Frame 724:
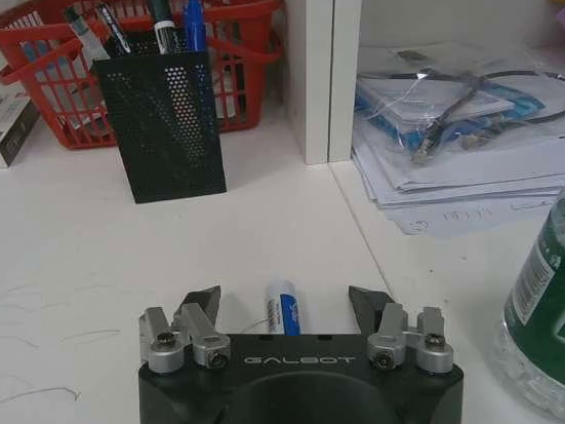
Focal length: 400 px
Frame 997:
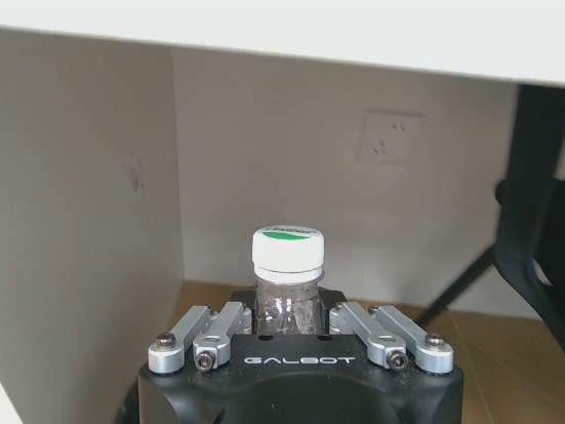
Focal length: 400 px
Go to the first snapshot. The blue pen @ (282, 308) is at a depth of 20.3 cm.
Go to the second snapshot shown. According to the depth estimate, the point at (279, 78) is 58.0 cm from the camera.
